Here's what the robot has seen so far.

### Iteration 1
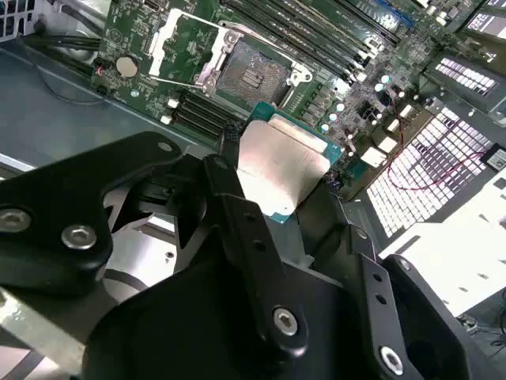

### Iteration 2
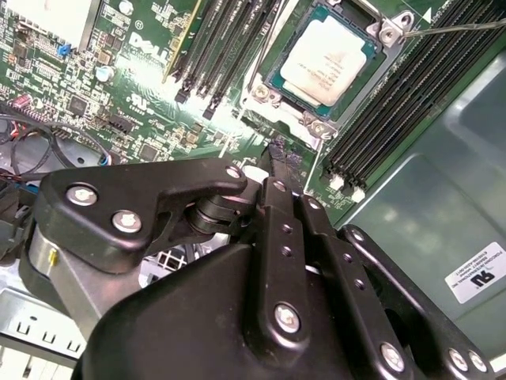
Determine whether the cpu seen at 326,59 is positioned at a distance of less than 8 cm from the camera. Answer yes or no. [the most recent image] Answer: no

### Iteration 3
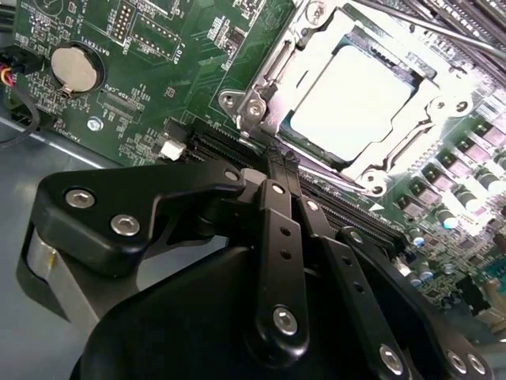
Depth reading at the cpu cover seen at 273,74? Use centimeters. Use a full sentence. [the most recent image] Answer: From the lens, the cpu cover seen at 273,74 is about 13.6 cm away.
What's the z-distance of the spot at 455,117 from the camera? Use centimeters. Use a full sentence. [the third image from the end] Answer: The camera is separated from the spot at 455,117 by 27.2 cm.
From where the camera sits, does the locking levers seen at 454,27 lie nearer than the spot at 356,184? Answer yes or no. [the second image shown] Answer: yes
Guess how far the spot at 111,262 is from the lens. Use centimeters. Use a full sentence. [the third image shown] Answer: The estimated depth of the spot at 111,262 from the camera is 6.8 cm.
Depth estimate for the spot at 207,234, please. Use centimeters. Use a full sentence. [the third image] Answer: The z-distance from the camera to the spot at 207,234 is 10.9 cm.
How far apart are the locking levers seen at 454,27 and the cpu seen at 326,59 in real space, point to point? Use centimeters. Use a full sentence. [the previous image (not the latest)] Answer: In the real scene, the locking levers seen at 454,27 and the cpu seen at 326,59 are separated by 6.8 cm, point to point.
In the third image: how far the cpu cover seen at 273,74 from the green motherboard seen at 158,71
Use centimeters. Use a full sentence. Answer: A string stretched from the cpu cover seen at 273,74 to the green motherboard seen at 158,71 would measure 5.3 cm.
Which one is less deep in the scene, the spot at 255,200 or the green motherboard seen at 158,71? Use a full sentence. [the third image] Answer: Of the spot at 255,200 and the green motherboard seen at 158,71, the lower depth value goes to the spot at 255,200.
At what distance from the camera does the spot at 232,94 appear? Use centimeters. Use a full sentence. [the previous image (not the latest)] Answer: The spot at 232,94 sits 21.5 cm from the camera.
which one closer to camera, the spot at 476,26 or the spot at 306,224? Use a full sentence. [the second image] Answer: Of the spot at 306,224 and the spot at 476,26, the one nearer the lens is the spot at 306,224.
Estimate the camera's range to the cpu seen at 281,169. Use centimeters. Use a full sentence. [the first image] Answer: The depth at the cpu seen at 281,169 is 14.6 cm.
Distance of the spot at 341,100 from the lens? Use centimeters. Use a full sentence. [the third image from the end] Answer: The distance between the camera and the spot at 341,100 comes out to 32.4 cm.
